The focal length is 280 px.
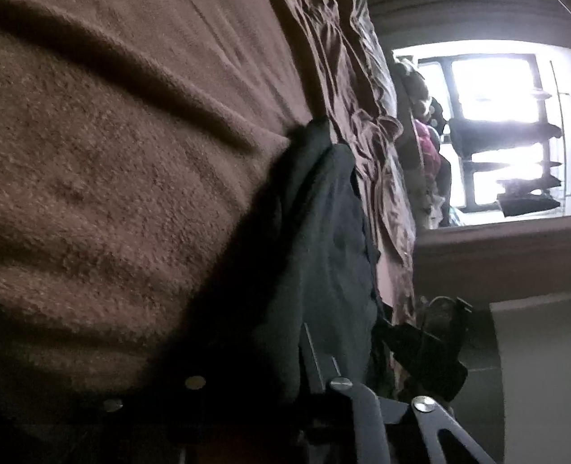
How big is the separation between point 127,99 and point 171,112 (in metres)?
0.022

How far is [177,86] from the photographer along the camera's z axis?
9.6cm

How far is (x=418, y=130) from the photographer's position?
158.3cm

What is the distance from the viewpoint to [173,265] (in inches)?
3.71

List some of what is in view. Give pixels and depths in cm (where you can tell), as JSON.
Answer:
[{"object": "white cabinet", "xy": [555, 396]}, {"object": "bedsheet", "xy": [84, 149], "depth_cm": 6.4}, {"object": "bright window", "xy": [495, 88]}]

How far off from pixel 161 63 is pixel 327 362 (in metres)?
0.145

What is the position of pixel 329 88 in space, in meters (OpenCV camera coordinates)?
(0.075, -0.236, 0.407)

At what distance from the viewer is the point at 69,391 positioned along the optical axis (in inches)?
1.94

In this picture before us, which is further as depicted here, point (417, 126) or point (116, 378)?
point (417, 126)

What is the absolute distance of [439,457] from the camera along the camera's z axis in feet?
0.140

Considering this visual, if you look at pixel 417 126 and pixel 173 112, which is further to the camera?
pixel 417 126

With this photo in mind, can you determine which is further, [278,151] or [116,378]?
[278,151]

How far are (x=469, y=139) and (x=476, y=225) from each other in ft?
2.337

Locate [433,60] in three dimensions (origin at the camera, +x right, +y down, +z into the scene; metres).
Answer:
(1.202, -1.399, 1.668)

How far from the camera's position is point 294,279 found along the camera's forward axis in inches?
4.93

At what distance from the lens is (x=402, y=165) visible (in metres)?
1.608

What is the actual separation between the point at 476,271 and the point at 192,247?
2.065 meters

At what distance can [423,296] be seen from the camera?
1.853 metres
